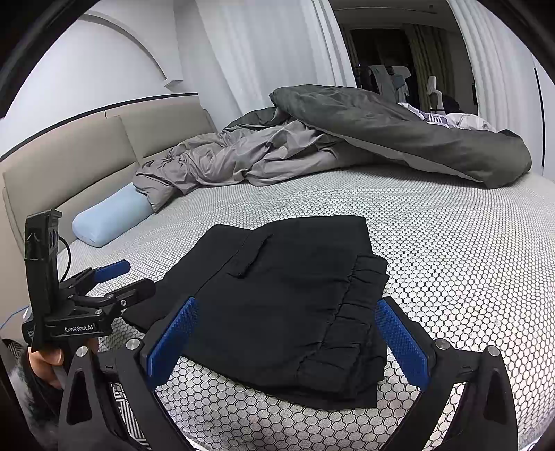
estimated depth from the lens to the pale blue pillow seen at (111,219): 72 centimeters
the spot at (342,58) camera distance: 137 centimeters
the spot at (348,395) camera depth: 13 centimeters
